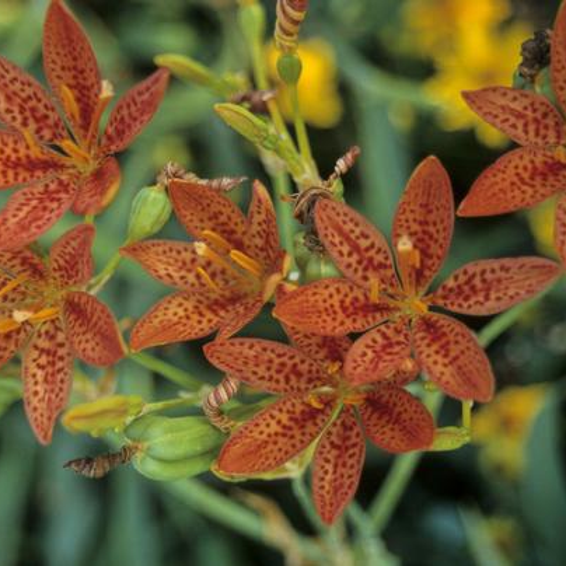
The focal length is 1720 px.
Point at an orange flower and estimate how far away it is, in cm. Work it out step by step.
Location: (409, 289)
Edges: (297, 289), (533, 294)
Size in the image = sqrt((533 - 297)**2 + (294 - 289)**2) = 236 px
Physical size ~ 4.4 cm
Distance from the camera = focal length * physical size / size in the image = 1720 * 4.4 / 236 = 32.1 cm
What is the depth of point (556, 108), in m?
0.334
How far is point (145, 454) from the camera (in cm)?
32.1
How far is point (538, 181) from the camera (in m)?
0.323
